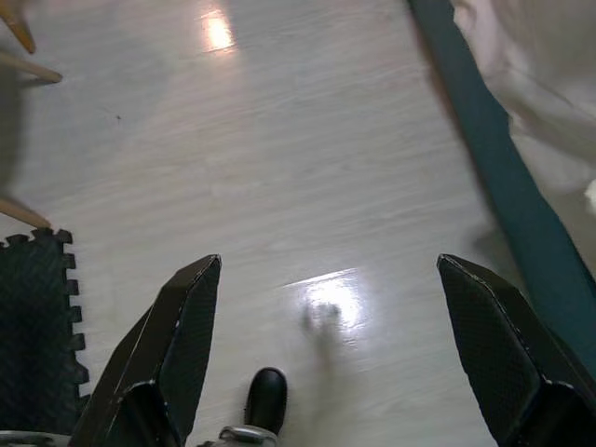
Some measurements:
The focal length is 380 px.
The camera is separated from the spot at (369, 334) by 66 centimeters.
The estimated depth of the spot at (347, 308) from the camera is 67 centimeters.
The z-distance from the camera to the spot at (507, 52) is 40 centimeters.
